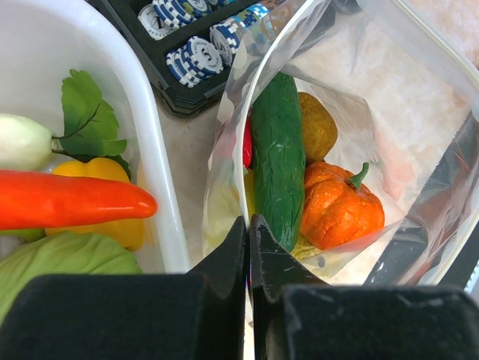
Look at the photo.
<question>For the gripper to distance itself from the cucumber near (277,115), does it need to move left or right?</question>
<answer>Left</answer>
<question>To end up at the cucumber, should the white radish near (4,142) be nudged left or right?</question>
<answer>Right</answer>
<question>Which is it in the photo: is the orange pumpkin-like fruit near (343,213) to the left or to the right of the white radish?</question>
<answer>Right</answer>
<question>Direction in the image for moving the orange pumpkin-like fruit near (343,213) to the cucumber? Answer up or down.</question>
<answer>Up</answer>
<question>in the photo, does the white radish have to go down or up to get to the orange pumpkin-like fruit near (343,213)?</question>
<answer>Down</answer>
